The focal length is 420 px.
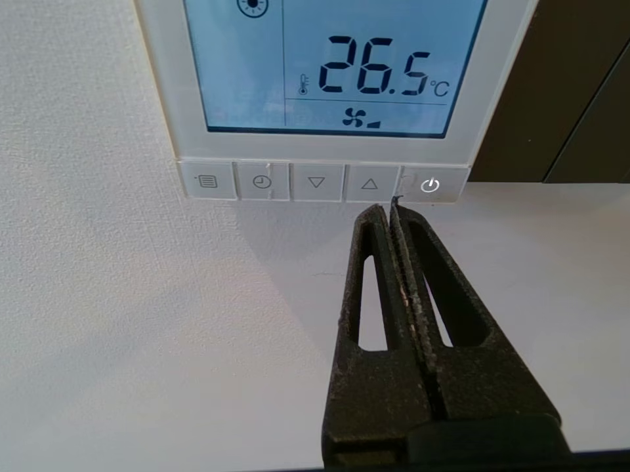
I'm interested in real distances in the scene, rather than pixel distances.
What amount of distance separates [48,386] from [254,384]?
12.3 centimetres

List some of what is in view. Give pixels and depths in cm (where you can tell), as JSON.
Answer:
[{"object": "power button", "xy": [429, 186]}, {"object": "dark brown plate", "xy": [562, 98], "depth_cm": 12.2}]

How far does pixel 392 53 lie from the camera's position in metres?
0.093

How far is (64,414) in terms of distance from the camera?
0.284m

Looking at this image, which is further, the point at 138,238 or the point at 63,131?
the point at 138,238

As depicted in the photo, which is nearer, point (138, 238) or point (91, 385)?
point (138, 238)

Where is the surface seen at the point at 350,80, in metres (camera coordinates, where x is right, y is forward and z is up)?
(0.008, 0.096, 0.036)

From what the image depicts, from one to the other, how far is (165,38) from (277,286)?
13.3 cm

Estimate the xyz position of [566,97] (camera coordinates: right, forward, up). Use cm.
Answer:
(7.4, 12.2, 4.1)

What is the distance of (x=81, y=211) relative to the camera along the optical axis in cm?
16.6

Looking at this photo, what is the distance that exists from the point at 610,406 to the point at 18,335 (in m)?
0.410

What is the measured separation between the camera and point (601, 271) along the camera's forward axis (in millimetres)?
204

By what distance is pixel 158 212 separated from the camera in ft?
0.551

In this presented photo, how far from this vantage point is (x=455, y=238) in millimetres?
183

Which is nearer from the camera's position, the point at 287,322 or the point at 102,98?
the point at 102,98

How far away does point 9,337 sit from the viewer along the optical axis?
0.221m

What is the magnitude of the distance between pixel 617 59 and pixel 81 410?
1.097 ft

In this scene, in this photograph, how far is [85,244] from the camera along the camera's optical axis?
0.585 ft
